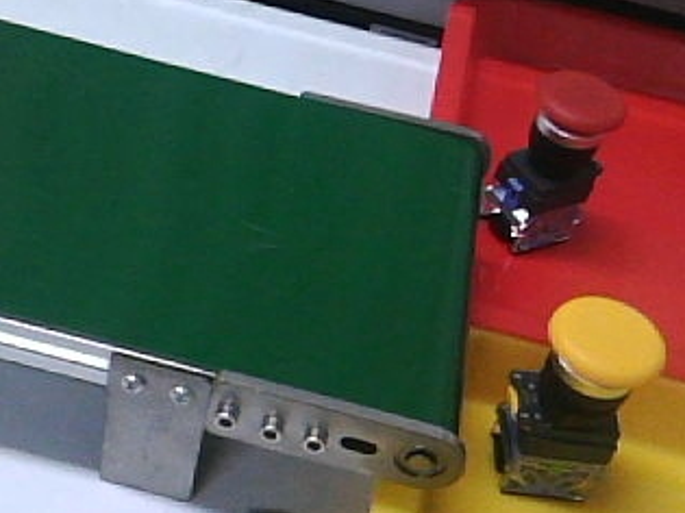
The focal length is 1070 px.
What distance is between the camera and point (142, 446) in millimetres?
352

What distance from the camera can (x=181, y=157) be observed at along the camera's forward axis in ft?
1.292

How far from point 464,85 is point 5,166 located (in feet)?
0.854

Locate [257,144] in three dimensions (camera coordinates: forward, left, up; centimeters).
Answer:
(40.7, 3.2, 4.2)

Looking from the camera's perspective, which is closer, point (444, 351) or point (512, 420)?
point (444, 351)

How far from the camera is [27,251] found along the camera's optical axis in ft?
1.131

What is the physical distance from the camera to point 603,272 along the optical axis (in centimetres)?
50.2

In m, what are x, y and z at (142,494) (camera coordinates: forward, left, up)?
(0.368, 0.070, -0.084)

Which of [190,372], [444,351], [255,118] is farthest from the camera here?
[255,118]

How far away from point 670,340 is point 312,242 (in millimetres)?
186

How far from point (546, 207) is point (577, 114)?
46mm

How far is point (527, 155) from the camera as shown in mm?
482

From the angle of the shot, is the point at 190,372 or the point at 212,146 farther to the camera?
the point at 212,146

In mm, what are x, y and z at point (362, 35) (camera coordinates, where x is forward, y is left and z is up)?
(610, -10, 123)

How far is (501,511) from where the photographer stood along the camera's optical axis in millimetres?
394

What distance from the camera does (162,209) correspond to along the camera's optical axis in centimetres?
37.2

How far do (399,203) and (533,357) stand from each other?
80 millimetres

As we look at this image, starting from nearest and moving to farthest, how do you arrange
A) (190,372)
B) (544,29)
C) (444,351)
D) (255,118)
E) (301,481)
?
(190,372)
(444,351)
(301,481)
(255,118)
(544,29)

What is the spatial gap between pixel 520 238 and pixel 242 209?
15.9 centimetres

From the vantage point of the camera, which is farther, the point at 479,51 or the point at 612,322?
the point at 479,51

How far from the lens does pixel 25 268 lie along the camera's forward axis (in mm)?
339

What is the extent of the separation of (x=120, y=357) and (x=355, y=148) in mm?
138

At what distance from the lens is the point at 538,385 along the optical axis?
38.2cm
